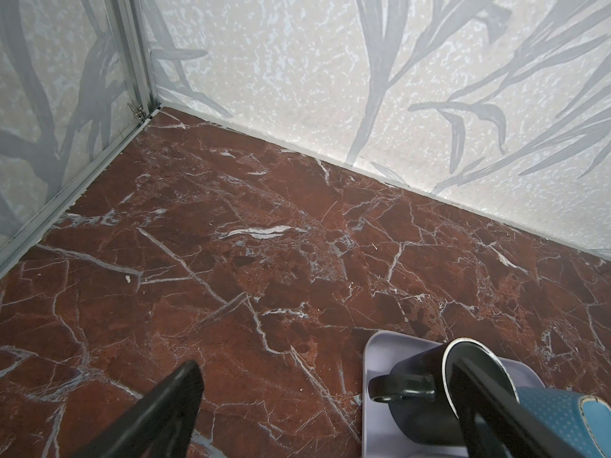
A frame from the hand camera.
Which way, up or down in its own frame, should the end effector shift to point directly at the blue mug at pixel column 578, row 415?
down
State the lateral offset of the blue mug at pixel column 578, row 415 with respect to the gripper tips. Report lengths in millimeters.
234 right
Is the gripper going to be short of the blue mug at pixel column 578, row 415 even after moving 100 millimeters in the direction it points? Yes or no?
no
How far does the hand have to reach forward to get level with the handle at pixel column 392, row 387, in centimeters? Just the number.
8.2
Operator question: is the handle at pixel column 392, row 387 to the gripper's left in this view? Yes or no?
no
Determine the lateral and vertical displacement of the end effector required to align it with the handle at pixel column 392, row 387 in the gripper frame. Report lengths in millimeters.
60 right, 131 down
